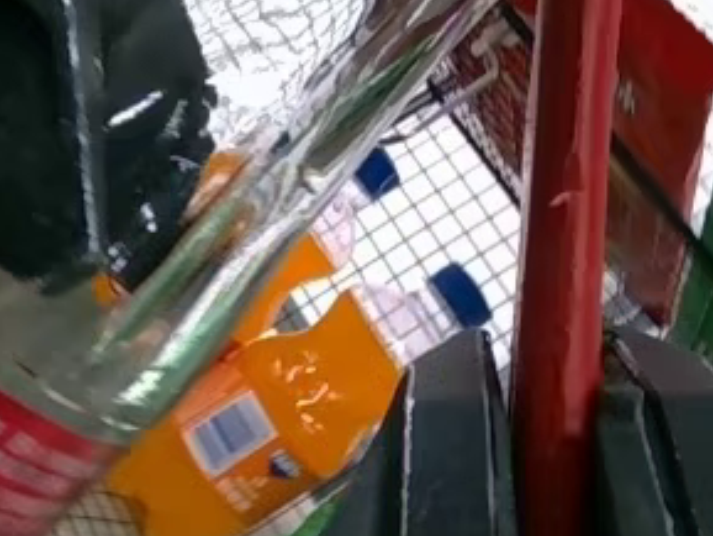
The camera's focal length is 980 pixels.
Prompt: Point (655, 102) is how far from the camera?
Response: 24.8 centimeters

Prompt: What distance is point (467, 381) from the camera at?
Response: 8.2 centimeters

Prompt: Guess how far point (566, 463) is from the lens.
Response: 7.4 centimeters

